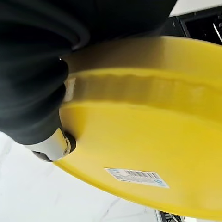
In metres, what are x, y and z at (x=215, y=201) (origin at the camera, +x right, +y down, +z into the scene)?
(0.101, 0.088, 0.146)

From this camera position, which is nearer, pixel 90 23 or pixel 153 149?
pixel 90 23

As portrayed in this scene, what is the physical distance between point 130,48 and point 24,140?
0.235 feet

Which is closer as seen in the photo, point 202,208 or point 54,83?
point 54,83

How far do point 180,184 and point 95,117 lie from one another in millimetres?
109

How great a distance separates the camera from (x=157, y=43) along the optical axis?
0.237 ft

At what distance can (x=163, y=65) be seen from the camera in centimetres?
6.4

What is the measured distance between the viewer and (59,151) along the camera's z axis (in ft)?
0.315

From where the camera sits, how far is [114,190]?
7.79 inches

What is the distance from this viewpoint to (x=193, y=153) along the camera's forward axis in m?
0.099

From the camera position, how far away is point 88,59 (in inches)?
2.96

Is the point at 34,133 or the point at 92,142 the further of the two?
the point at 92,142

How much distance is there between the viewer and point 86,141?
12.6cm

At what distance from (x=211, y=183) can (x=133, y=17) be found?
0.446 feet

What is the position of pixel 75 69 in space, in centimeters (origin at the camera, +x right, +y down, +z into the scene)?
(-1.9, -2.1, 7.5)

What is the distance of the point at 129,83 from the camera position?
0.213ft

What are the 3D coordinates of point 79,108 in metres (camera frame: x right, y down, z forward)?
(-0.021, -0.002, 0.094)

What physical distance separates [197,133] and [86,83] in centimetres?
6.6

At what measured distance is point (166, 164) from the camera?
0.395 feet

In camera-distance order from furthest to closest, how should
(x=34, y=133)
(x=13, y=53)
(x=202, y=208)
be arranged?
(x=202, y=208), (x=34, y=133), (x=13, y=53)

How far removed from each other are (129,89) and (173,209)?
0.196 metres

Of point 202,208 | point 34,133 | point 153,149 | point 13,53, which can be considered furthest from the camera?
point 202,208

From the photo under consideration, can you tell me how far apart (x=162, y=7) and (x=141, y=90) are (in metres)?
0.036
